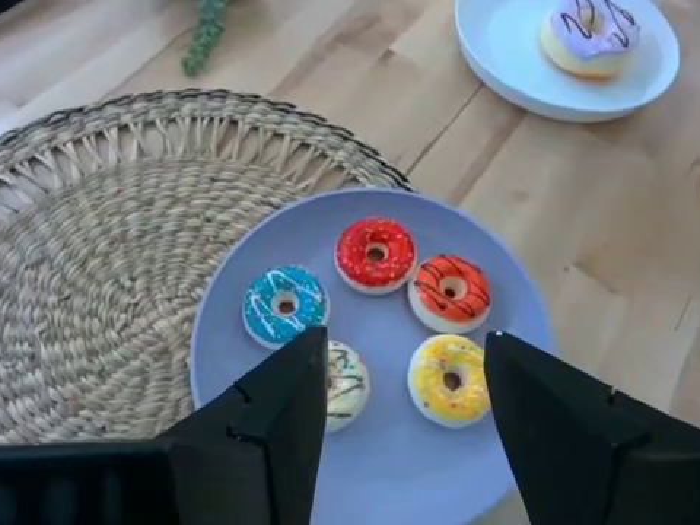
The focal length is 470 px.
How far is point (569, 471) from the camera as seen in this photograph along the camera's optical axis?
71 mm

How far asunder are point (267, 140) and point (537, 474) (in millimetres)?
318

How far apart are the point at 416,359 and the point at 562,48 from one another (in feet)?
1.022

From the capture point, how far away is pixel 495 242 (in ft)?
0.955

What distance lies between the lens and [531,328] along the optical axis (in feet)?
0.899

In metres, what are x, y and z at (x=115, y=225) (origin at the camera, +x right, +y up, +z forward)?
(-0.154, 0.025, 0.318)

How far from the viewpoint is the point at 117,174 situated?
1.107 ft

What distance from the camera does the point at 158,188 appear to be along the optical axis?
333 mm

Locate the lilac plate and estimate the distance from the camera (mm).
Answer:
[228, 328], 269 mm

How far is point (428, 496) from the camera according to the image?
0.780ft

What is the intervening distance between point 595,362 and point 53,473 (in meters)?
0.315

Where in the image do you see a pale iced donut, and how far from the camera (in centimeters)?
(598, 28), 39.3 centimeters

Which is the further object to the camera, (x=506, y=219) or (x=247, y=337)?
(x=506, y=219)

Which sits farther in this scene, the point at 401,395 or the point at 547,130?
the point at 547,130

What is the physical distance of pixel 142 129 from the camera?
35.6 cm

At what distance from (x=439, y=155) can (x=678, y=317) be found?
0.202 m

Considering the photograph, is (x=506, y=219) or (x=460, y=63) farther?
(x=460, y=63)

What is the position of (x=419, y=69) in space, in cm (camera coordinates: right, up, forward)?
(6.0, 16.6, 40.4)

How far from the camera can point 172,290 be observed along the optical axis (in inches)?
11.74
